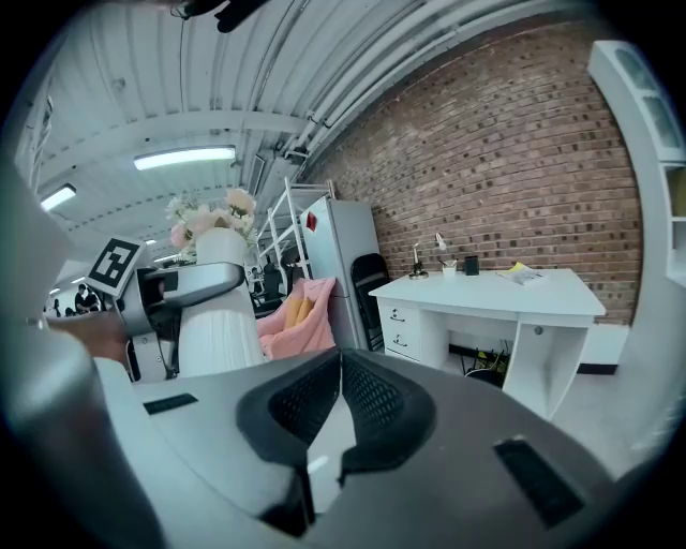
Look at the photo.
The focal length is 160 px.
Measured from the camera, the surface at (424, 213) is 47.3 in away.
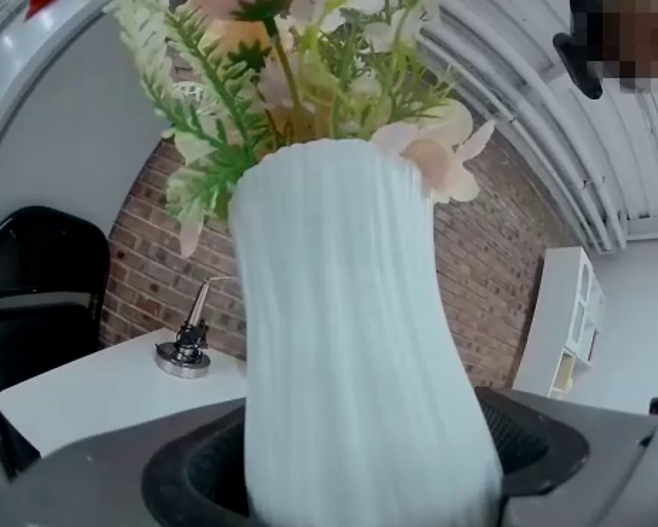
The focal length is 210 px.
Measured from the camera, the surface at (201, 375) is 19.5 in away.
